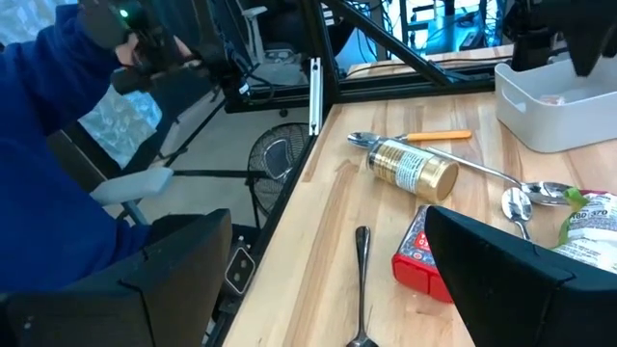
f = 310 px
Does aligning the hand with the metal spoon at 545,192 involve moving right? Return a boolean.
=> true
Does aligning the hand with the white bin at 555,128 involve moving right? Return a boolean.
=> true
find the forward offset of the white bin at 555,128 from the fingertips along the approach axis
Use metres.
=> The white bin at 555,128: 0.287 metres.
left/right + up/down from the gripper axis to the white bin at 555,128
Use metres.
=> Move 0.301 metres right and 0.031 metres down.
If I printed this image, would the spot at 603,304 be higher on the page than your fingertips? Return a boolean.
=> False.
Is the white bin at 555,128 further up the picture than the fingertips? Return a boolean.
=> True.
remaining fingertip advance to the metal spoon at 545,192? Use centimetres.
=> Estimated 22.7 centimetres.
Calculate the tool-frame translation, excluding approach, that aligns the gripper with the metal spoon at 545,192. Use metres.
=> Shift 0.261 metres right and 0.091 metres down.
